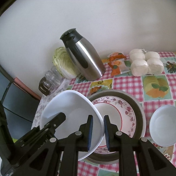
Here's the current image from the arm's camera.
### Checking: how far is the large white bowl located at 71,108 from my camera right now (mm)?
It's 155 mm away.

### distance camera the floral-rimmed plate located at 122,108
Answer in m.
About 0.234 m.

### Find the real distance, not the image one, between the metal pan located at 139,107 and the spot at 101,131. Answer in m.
Estimated: 0.153 m.

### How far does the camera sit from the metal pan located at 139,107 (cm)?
That's 19.1 cm.

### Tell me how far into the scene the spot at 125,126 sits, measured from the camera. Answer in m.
It's roughly 0.202 m from the lens.

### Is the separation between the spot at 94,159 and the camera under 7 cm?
no

